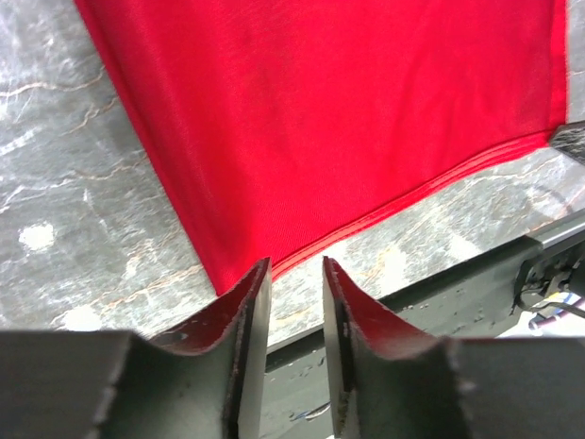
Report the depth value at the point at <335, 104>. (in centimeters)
Depth: 17.0 cm.
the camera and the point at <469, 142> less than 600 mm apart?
yes
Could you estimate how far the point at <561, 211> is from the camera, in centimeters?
Maybe 34.0 cm.
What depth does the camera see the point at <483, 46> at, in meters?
I'd say 0.197 m.
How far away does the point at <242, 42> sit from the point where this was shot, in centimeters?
The point at <242, 42> sits about 13.9 cm away.
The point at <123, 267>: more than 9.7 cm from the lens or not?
yes
